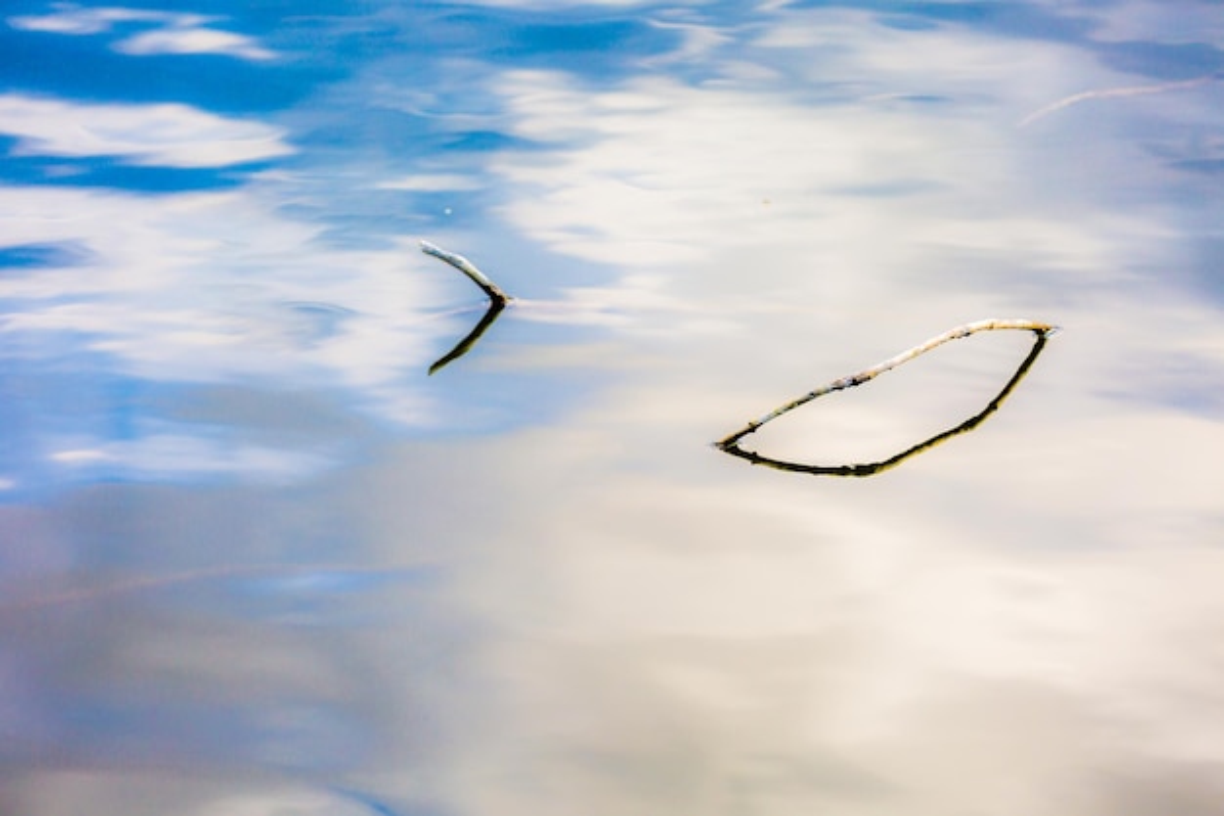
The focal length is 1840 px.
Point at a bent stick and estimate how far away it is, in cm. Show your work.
Location: (878, 370)
Edge pixels: (714, 445), (1047, 323)
Size in pixels = √((1047 - 714)² + (445 - 323)²) = 355 px
True size ≈ 40.9 cm
Distance = focal length · true size / size in pixels = 1840 · 40.9 / 355 = 212.0 cm
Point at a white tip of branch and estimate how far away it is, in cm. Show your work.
Location: (468, 271)
Edge pixels: (421, 241), (509, 300)
Size in pixels = √((509 - 421)² + (300 - 241)²) = 106 px
True size ≈ 14.4 cm
Distance = focal length · true size / size in pixels = 1840 · 14.4 / 106 = 250.0 cm
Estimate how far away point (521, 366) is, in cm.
237.5
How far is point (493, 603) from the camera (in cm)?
194.5
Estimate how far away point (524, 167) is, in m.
3.00
